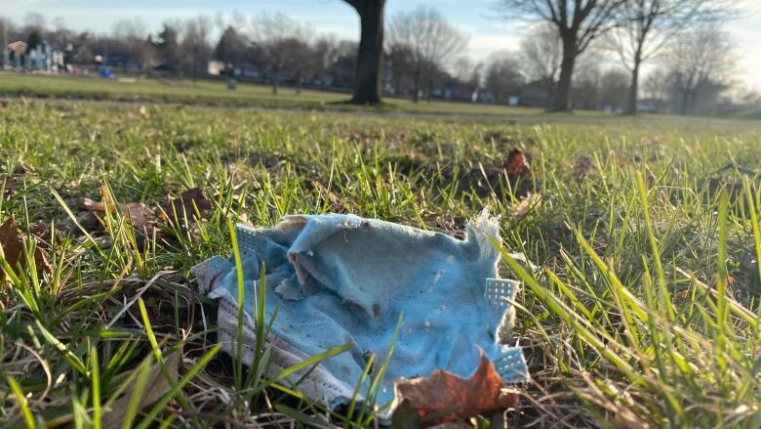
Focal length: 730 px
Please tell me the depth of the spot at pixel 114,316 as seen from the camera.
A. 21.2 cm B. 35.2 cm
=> B. 35.2 cm
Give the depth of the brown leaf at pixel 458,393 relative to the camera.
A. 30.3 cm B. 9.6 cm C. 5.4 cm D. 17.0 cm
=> A. 30.3 cm
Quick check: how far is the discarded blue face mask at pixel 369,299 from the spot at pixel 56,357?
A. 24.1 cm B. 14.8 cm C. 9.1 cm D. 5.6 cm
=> B. 14.8 cm
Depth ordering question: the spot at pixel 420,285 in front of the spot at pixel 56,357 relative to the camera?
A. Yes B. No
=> B. No
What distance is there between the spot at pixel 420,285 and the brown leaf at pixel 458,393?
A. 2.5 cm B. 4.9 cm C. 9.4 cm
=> C. 9.4 cm
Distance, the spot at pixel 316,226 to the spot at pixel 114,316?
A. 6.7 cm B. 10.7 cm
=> B. 10.7 cm
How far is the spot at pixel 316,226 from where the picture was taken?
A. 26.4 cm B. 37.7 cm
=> B. 37.7 cm
